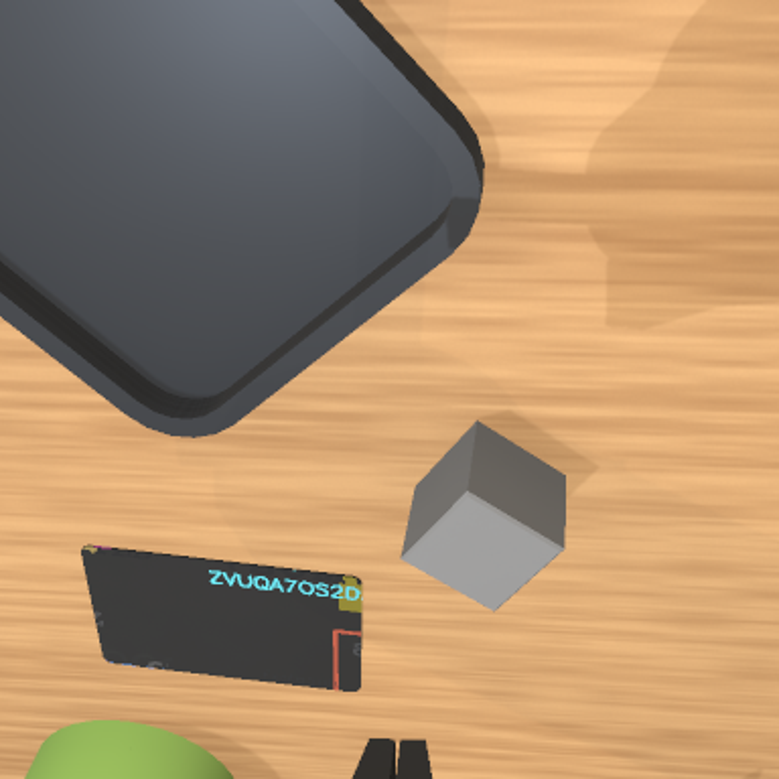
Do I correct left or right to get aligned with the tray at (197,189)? left
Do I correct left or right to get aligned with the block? right
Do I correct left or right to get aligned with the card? left
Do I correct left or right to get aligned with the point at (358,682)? left
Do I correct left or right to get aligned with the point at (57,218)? left
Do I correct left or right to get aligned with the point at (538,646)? right
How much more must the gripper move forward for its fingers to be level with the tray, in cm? 11.0
